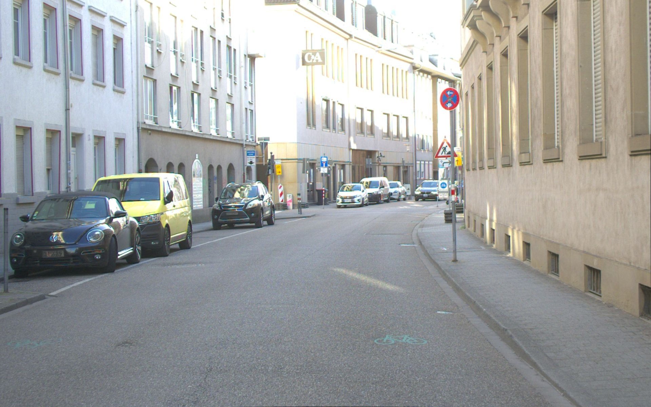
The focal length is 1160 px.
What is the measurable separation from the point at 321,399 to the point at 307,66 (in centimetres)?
6330

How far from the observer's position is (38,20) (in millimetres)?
27704

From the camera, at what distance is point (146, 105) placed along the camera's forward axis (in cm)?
3765

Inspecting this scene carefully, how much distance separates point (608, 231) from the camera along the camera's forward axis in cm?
1373

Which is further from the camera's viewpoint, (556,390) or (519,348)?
(519,348)

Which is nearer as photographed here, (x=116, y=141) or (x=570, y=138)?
(x=570, y=138)

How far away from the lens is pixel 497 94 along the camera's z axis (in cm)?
2577

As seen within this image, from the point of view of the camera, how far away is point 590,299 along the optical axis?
13890mm

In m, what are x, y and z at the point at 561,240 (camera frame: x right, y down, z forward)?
(3.47, 0.60, 16.91)

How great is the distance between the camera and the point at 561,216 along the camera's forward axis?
668 inches

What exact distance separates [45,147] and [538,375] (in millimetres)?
20337

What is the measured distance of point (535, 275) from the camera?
17.3m

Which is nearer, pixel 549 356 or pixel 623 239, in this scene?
pixel 549 356

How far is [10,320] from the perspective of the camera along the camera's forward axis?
13515 mm

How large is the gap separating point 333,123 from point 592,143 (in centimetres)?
6295

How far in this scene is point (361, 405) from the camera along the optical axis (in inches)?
316

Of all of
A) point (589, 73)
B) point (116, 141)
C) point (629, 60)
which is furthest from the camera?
point (116, 141)

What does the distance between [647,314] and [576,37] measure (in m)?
5.00

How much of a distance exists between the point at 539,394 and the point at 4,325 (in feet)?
22.4

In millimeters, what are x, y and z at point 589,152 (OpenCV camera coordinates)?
(3357, -592, 14667)

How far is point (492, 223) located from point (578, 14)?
13.5 meters

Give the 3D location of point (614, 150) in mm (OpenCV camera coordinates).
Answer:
(3302, -554, 13160)

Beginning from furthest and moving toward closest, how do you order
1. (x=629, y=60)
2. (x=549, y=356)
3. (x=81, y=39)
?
(x=81, y=39), (x=629, y=60), (x=549, y=356)
